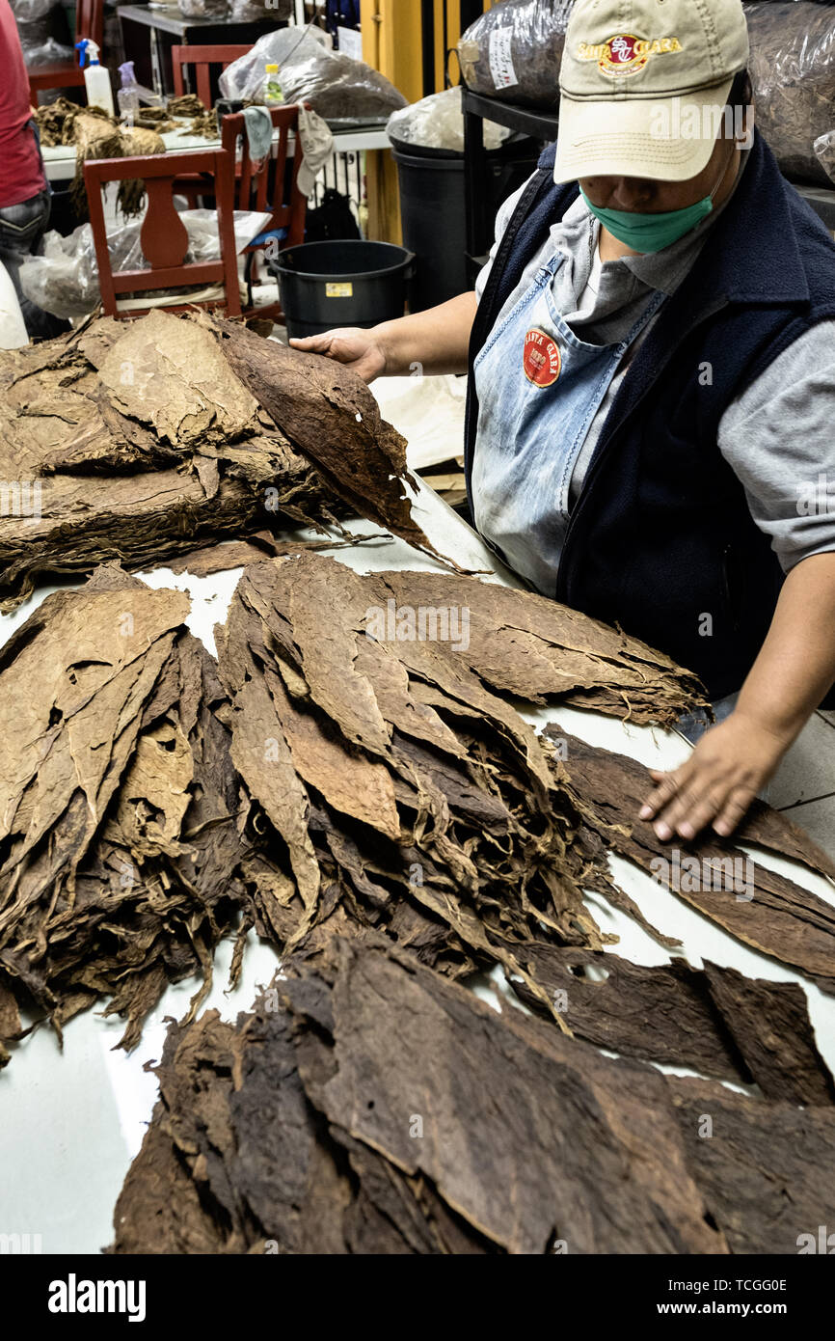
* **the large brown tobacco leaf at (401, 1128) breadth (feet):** 0.9
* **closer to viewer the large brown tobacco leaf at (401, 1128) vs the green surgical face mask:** large brown tobacco leaf
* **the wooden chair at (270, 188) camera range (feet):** 12.2
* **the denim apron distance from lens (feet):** 5.8
